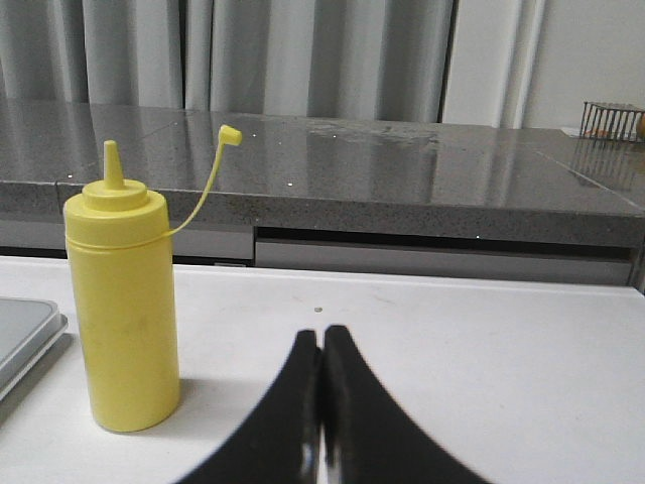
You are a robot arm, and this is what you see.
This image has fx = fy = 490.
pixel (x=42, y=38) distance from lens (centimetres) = 111.7
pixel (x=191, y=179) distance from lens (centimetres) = 60.9
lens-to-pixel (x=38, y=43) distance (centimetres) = 112.2
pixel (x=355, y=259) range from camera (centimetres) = 60.6
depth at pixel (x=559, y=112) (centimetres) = 110.4
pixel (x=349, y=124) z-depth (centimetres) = 105.0
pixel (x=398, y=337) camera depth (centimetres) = 48.0
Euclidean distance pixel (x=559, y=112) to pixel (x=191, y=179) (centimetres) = 86.9
